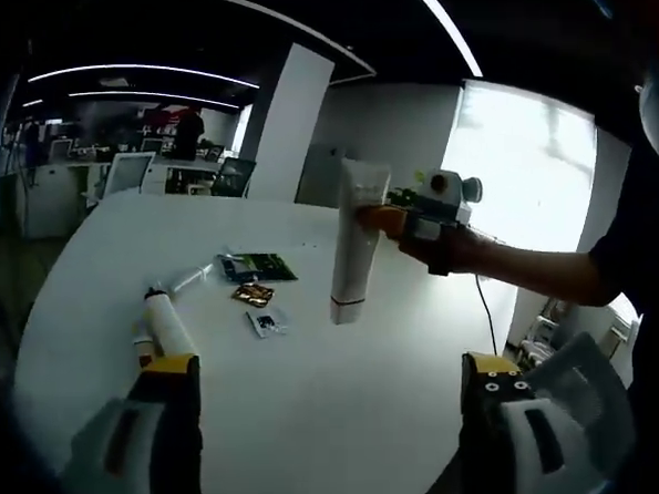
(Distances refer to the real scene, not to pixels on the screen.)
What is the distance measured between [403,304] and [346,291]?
0.31 metres

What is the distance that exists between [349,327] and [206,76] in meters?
5.89

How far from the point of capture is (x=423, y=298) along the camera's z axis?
1.853 feet

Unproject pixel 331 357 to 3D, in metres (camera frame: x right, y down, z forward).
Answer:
(0.003, 0.154, 0.303)

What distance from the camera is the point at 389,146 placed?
283.6 centimetres

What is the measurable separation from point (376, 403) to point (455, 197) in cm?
27.7

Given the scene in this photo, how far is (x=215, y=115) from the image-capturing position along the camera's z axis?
14.964 feet

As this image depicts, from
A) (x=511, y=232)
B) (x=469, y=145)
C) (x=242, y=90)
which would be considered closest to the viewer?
(x=511, y=232)

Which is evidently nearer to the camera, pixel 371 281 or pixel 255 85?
pixel 371 281

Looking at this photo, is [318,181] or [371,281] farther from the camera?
[318,181]

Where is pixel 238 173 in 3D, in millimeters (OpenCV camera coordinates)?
(-877, -713, 2061)

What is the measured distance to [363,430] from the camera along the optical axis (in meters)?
0.20

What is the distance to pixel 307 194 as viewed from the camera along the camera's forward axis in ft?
12.66

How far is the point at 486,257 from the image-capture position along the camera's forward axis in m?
0.27

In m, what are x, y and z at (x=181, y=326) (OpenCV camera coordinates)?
(-0.177, 0.093, 0.225)

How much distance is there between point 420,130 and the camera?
8.192 ft

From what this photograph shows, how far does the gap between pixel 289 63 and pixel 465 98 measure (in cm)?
222.0

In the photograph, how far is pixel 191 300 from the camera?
0.32m

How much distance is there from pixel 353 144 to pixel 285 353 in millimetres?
3434

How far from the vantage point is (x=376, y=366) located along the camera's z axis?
0.30 meters

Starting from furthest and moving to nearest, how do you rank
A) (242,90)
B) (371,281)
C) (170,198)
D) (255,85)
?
(242,90)
(255,85)
(170,198)
(371,281)

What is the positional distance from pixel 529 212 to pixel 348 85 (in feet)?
11.03
